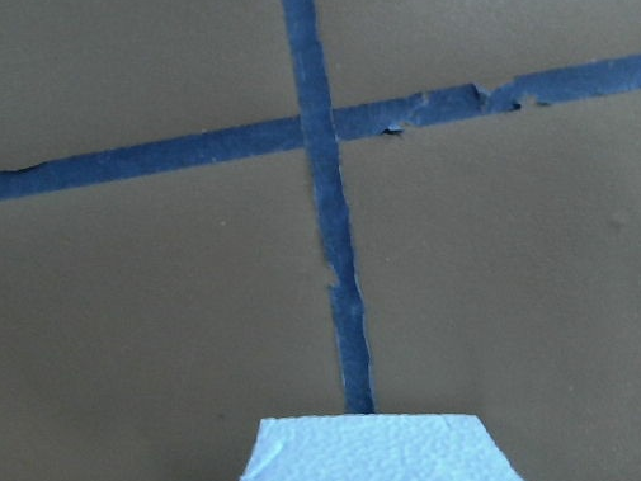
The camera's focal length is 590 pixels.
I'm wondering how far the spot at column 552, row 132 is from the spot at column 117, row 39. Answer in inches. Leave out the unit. 5.3
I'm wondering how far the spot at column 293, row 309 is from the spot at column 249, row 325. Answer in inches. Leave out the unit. 0.6
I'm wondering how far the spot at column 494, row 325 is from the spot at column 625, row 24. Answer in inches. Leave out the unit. 3.7
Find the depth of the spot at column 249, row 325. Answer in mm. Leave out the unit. 179
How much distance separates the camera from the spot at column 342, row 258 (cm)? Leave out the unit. 17.5
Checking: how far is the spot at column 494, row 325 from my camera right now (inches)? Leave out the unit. 6.7
